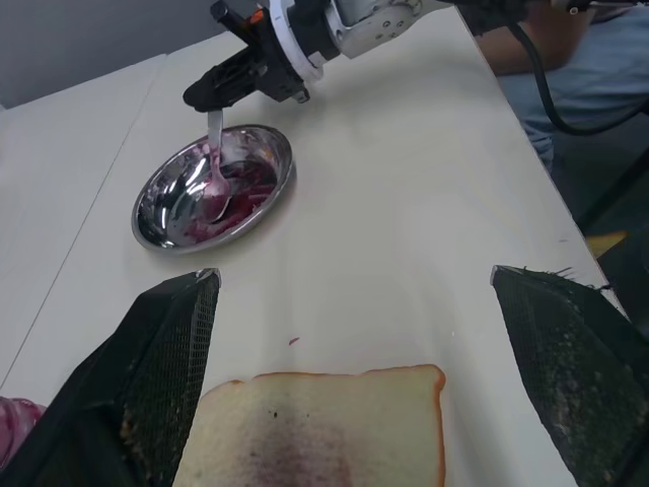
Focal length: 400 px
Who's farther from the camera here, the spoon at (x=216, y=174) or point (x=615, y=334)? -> The spoon at (x=216, y=174) is further away.
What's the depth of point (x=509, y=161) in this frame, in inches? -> I'd say 10.7 inches.
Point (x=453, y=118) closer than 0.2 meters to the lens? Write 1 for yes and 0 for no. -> 0
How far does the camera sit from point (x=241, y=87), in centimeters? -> It's roughly 32.7 centimeters from the lens.
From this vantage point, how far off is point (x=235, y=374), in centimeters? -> Estimated at 23.8 centimeters.
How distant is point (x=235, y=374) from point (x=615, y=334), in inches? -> Somewhere around 8.2 inches.
